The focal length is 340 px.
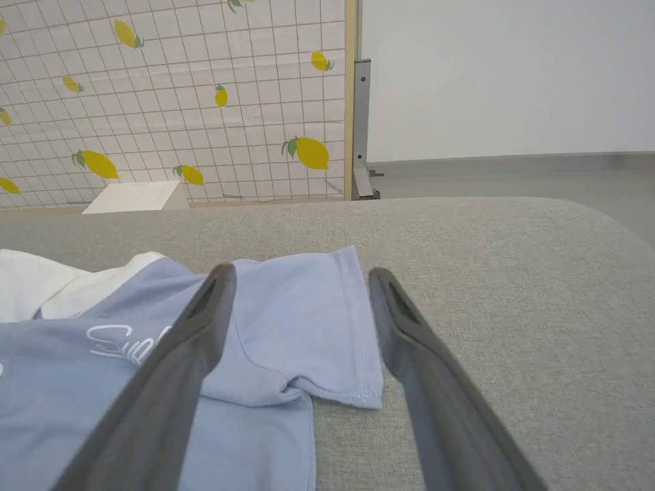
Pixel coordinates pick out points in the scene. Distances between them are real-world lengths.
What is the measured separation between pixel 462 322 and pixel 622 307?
0.14 metres

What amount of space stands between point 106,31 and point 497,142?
105.7 cm

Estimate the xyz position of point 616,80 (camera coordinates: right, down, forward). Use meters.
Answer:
(0.761, -0.435, 0.934)

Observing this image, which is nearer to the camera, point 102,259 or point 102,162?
point 102,259

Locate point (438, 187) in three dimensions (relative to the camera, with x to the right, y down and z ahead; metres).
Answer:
(0.341, -0.181, 1.080)

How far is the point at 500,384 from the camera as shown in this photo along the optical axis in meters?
0.23

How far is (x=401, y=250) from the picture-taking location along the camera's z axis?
0.33 m

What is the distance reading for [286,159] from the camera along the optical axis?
33.85 inches

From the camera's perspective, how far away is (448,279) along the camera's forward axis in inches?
11.75

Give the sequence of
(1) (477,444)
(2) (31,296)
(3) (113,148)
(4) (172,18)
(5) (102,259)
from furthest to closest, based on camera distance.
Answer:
(3) (113,148)
(4) (172,18)
(5) (102,259)
(2) (31,296)
(1) (477,444)

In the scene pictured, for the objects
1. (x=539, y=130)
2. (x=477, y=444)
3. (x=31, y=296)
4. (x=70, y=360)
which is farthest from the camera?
(x=539, y=130)

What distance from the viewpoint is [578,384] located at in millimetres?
232

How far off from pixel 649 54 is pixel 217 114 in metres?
1.10

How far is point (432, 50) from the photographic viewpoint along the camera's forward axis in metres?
0.87

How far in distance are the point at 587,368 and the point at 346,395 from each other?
16.6 cm

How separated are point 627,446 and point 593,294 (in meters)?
0.13

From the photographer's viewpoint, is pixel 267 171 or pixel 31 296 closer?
pixel 31 296

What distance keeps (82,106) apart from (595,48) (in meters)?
1.28

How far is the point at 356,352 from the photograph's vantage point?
0.768 ft

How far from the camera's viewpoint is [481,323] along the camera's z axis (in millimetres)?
264

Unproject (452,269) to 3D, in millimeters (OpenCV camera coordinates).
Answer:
(110, 21, 310)

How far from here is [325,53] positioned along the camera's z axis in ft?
2.31

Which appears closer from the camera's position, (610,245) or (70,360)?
(70,360)
